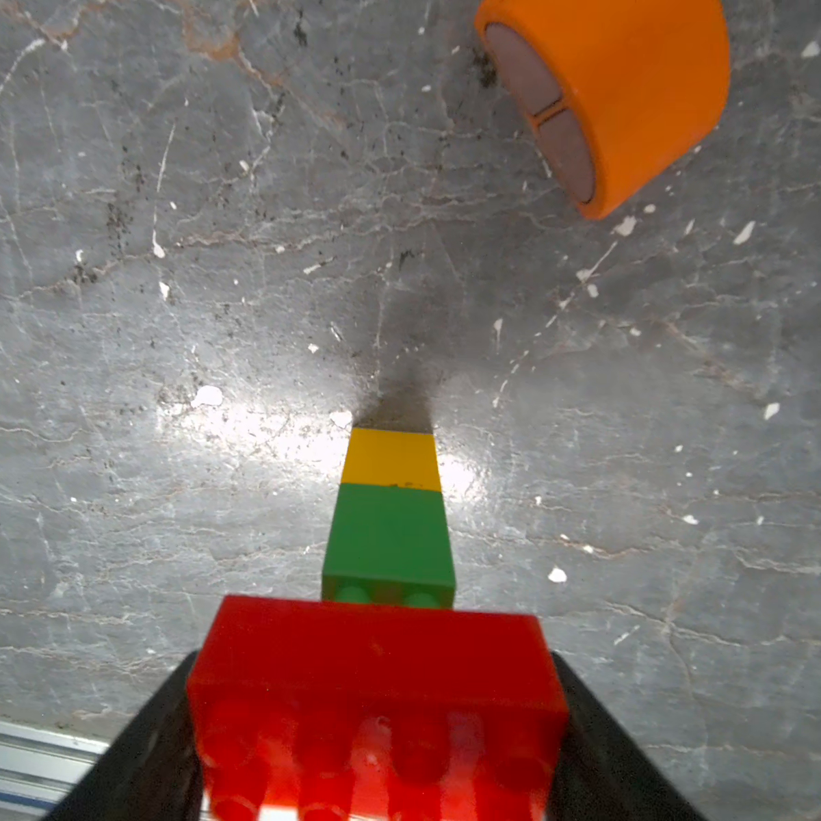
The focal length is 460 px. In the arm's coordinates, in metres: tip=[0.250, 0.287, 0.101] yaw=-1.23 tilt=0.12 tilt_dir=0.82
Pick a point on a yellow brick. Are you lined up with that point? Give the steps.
Yellow brick: pixel (390, 460)
Where the gripper would land: (380, 674)
Gap right in the picture ≈ -0.001 m
Gap up in the picture ≈ 0.012 m
Picture right, in the arm's axes = (cos(yaw), sin(yaw)) = (cos(-1.23), sin(-1.23)) = (0.334, -0.942)
Picture up, in the arm's axes = (-sin(yaw), cos(yaw)) = (0.942, 0.334)
Move = gap right × picture right + gap up × picture up = -0.001 × (0.334, -0.942) + 0.012 × (0.942, 0.334) = (0.011, 0.005) m
Goal = tip + move = (0.250, 0.287) + (0.011, 0.005) = (0.261, 0.292) m
Length of the move = √(0.011² + 0.005²) = 0.012 m
Lined up (within 0.02 m)? 0.012 < 0.02, so yes
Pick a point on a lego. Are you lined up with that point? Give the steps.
Lego: pixel (395, 713)
Where the gripper would land: (380, 674)
Gap right in the picture ≈ 0.003 m
Gap up in the picture ≈ 0.009 m, after correcting for the viewing angle (in raw pixels, the point is below the landing spot)
Picture right, in the arm's axes = (cos(yaw), sin(yaw)) = (cos(-1.23), sin(-1.23)) = (0.334, -0.942)
Picture up, in the arm's axes = (-sin(yaw), cos(yaw)) = (0.942, 0.334)
Move = gap right × picture right + gap up × picture up = 0.003 × (0.334, -0.942) + 0.009 × (0.942, 0.334) = (0.009, 0.000) m
Goal = tip + move = (0.250, 0.287) + (0.009, 0.000) = (0.259, 0.287) m
Length of the move = √(0.009² + 0.000²) = 0.009 m
Lined up (within 0.02 m)? 0.009 < 0.02, so yes
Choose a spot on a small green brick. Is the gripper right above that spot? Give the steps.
Small green brick: pixel (390, 545)
Where the gripper would land: (380, 674)
Gap right in the picture ≈ 0.001 m
Gap up in the picture ≈ 0.008 m
Picture right, in the arm's axes = (cos(yaw), sin(yaw)) = (cos(-1.23), sin(-1.23)) = (0.334, -0.942)
Picture up, in the arm's axes = (-sin(yaw), cos(yaw)) = (0.942, 0.334)
Move = gap right × picture right + gap up × picture up = 0.001 × (0.334, -0.942) + 0.008 × (0.942, 0.334) = (0.008, 0.002) m
Goal = tip + move = (0.250, 0.287) + (0.008, 0.002) = (0.258, 0.289) m
Length of the move = √(0.008² + 0.002²) = 0.008 m
Lined up (within 0.02 m)? 0.008 < 0.02, so yes
